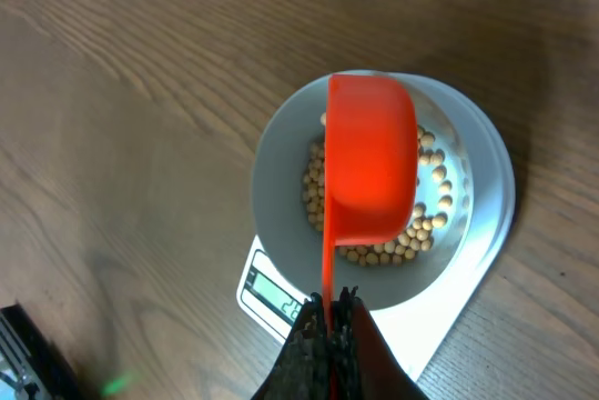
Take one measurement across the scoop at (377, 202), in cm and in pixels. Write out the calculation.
Real span: about 2.7 cm
Opposite edges: (325, 201), (412, 203)
Span in the image = sqrt((412 - 325)^2 + (203 - 201)^2) = 87 px
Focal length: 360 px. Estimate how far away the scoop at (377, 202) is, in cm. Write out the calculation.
Depth = focal length * real span / span in the image = 360 * 2.7 / 87 = 11.2 cm
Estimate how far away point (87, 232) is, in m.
0.44
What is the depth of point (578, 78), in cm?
20.0
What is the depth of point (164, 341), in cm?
37.7
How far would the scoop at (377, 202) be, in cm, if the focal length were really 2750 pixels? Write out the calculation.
Depth = focal length * real span / span in the image = 2750 * 2.7 / 87 = 85.3 cm
